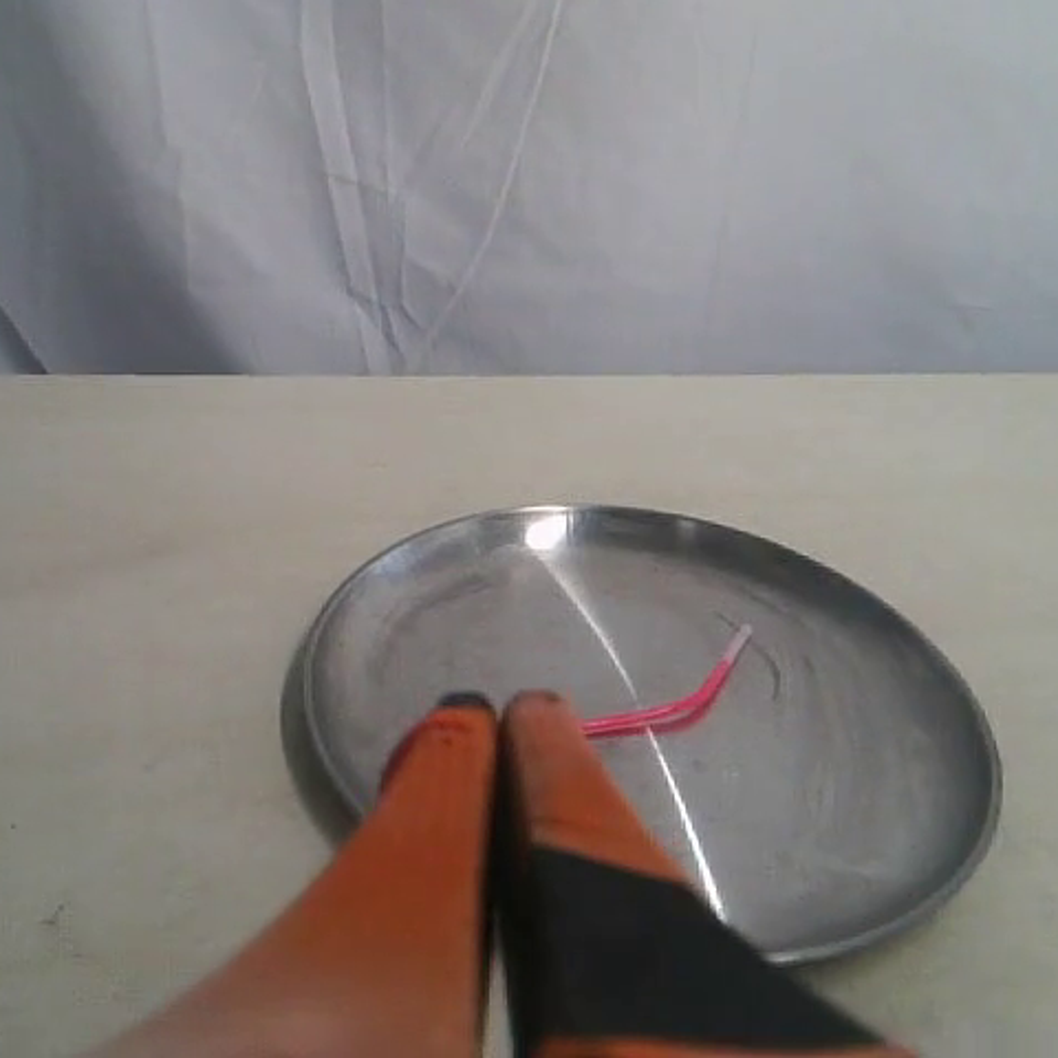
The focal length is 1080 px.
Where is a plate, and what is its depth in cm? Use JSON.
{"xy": [827, 803], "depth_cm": 38.9}
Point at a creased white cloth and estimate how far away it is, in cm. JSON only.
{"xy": [78, 186], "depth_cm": 77.4}
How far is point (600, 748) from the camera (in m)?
0.41
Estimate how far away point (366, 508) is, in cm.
55.1
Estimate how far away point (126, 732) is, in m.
0.40
